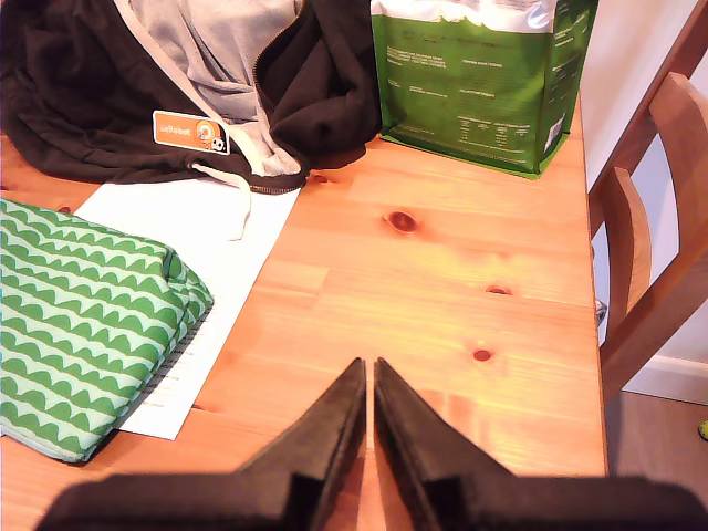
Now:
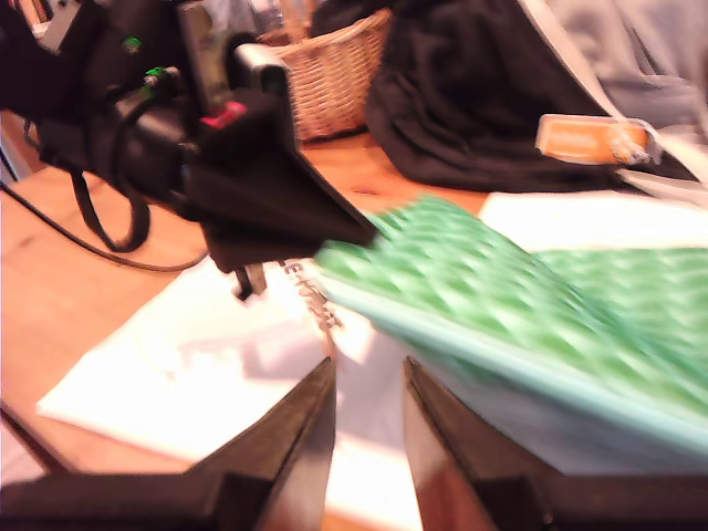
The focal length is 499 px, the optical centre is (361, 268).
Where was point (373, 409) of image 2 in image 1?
out of view
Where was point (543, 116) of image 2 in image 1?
[155, 112]
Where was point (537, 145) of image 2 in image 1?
[153, 137]
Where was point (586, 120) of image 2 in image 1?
[184, 116]
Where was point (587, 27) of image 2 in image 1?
[168, 34]
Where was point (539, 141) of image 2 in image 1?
[154, 133]
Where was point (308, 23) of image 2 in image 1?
out of view
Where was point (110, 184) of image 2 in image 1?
out of view
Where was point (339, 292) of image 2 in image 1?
out of view
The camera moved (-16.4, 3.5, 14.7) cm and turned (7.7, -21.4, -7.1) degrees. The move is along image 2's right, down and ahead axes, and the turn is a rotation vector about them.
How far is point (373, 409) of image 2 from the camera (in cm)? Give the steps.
Same point in image 1: out of view, so can't triangulate
Estimated depth ~ 27.2 cm
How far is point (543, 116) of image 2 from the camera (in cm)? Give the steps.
Same point in image 1: (155, 112)
Lens distortion: small
Without the rotation = (155, 112) rotated by (-7.7, 21.4, 7.1) degrees = (369, 181)
Disparity in x = 369 - 543 = -174 px
Pixels from centre = 369 - 361 = 8 px
Depth = (focal length * move right - pixels from centre * move ahead) / disparity = (499 * (-16.4) - 8 * 14.7) / (-174) = (-8183.6 - 117.6) / (-174) = -8301.2 / (-174) = 47.7 cm
